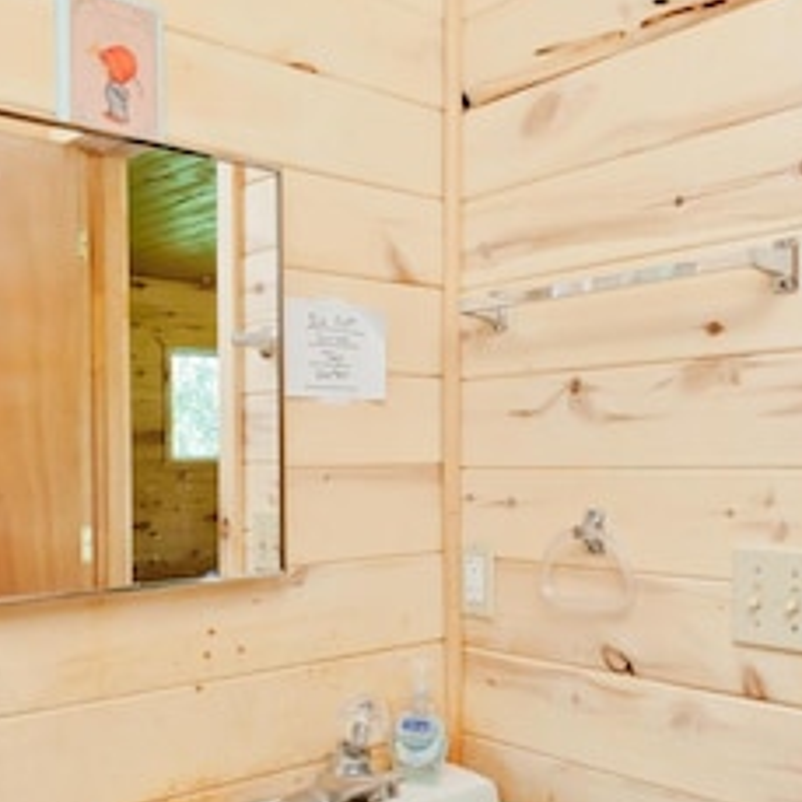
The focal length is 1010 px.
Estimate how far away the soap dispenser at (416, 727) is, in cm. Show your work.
Endpoints: (419, 660), (419, 780)
Real size ~ 17.4 cm
Size in pixels = 780 - 660 = 120 px
Distance = focal length * real size / size in pixels = 1010 * 17.4 / 120 = 146.4 cm
